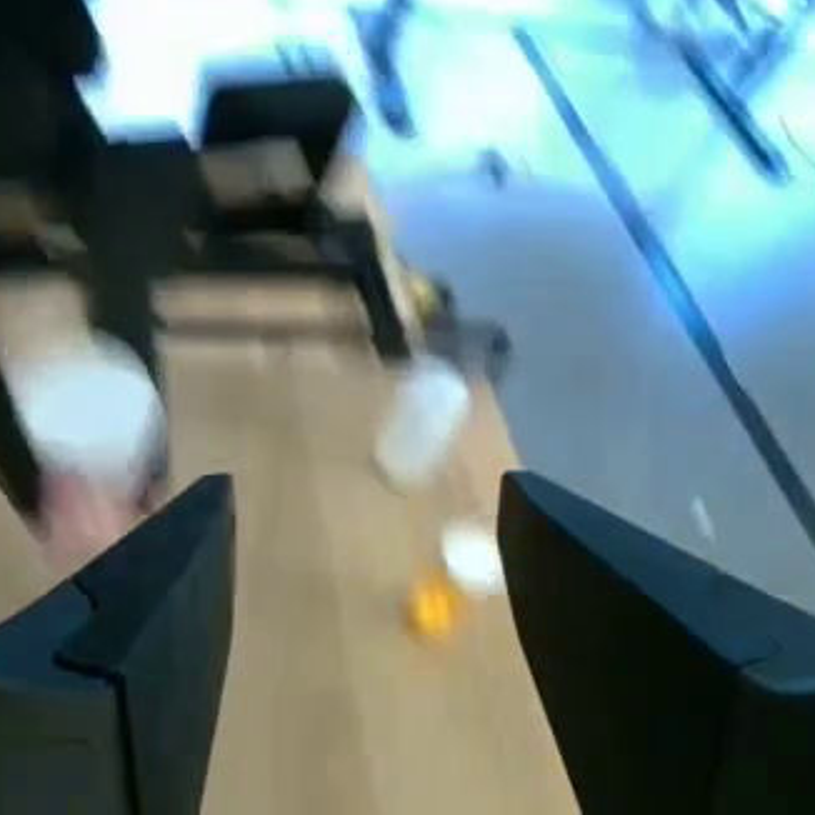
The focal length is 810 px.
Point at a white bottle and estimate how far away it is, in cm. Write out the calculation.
Pixel: (428, 413)
Edges: (392, 482), (450, 366)
Apparent size = sqrt((450 - 392)^2 + (482 - 366)^2) = 130 px
Physical size ≈ 6.5 cm
Distance from the camera = focal length * physical size / apparent size = 810 * 6.5 / 130 = 40.5 cm
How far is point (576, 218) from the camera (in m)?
2.37
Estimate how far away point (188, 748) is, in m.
0.08
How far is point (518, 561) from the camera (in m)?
0.10
